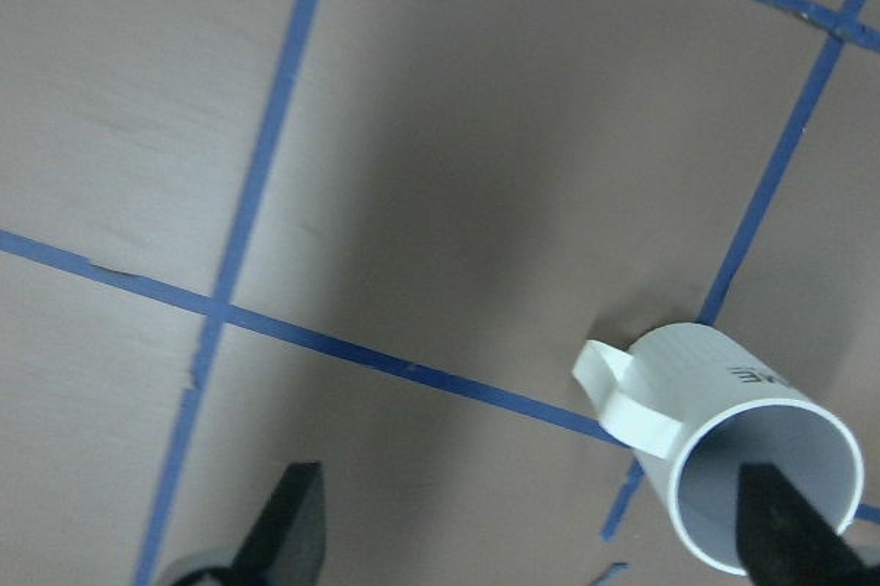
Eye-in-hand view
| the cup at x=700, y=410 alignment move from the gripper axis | right 8.2 cm and down 2.9 cm |
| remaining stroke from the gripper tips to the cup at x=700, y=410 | 12.1 cm |
